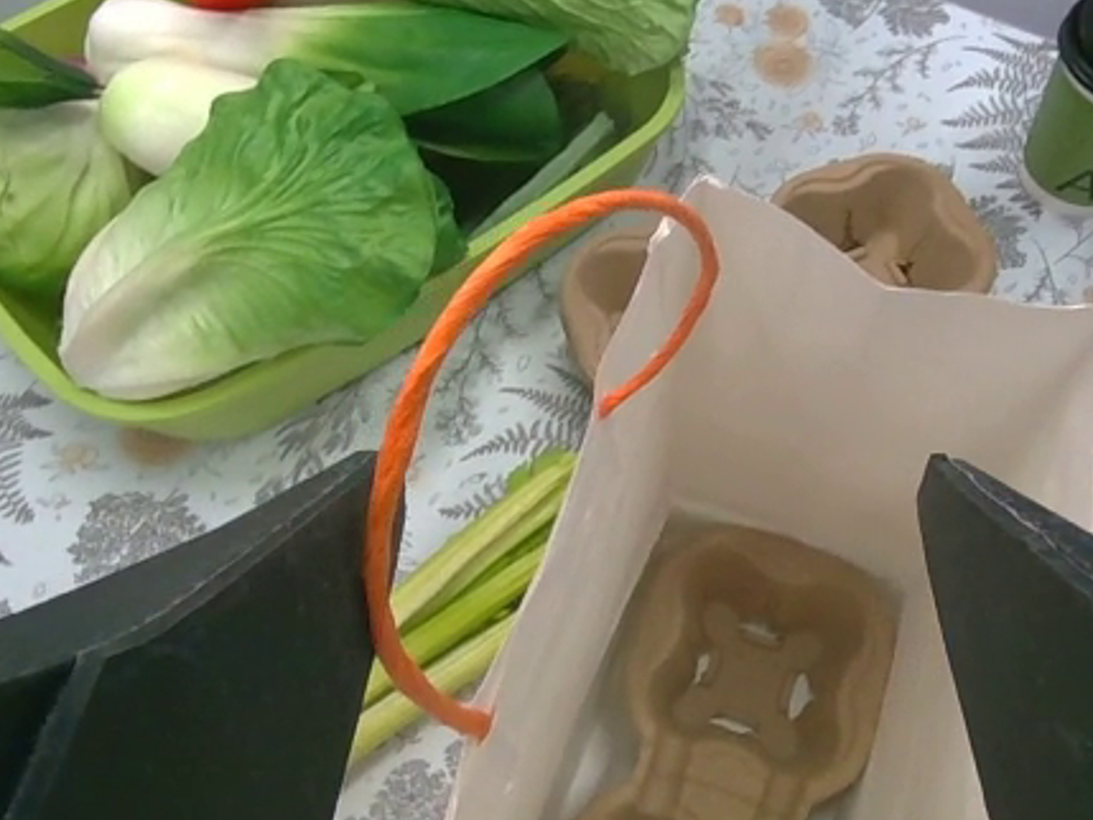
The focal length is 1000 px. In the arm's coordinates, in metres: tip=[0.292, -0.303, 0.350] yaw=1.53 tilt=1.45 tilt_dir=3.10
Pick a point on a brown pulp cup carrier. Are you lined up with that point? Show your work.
Brown pulp cup carrier: at (755, 653)
Going straight down, the gripper lands at: (625, 801)
Gap right in the picture ≈ 0.055 m
Gap up in the picture ≈ 0.065 m
Picture right, in the arm's axes = (cos(yaw), sin(yaw)) = (cos(1.53), sin(1.53)) = (0.041, 0.999)
Picture up, in the arm's axes = (-sin(yaw), cos(yaw)) = (-0.999, 0.041)
Move = gap right · picture right + gap up · picture up = 0.055 · (0.041, 0.999) + 0.065 · (-0.999, 0.041) = (-0.063, 0.058) m
New position = tip + move = (0.292, -0.303) + (-0.063, 0.058) = (0.229, -0.245) m
Distance to move = √((-0.063)² + 0.058²) = 0.086 m
Lined up (within 0.02 m)? 0.086 ≥ 0.02, so no
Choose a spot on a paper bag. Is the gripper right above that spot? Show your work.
Paper bag: at (862, 350)
Going straight down, the gripper lands at: (625, 801)
Gap right in the picture ≈ 0.060 m
Gap up in the picture ≈ 0.091 m
Picture right, in the arm's axes = (cos(yaw), sin(yaw)) = (cos(1.53), sin(1.53)) = (0.041, 0.999)
Picture up, in the arm's axes = (-sin(yaw), cos(yaw)) = (-0.999, 0.041)
Move = gap right · picture right + gap up · picture up = 0.060 · (0.041, 0.999) + 0.091 · (-0.999, 0.041) = (-0.088, 0.064) m
New position = tip + move = (0.292, -0.303) + (-0.088, 0.064) = (0.204, -0.239) m
Distance to move = √((-0.088)² + 0.064²) = 0.109 m
Lined up (within 0.02 m)? 0.109 ≥ 0.02, so no
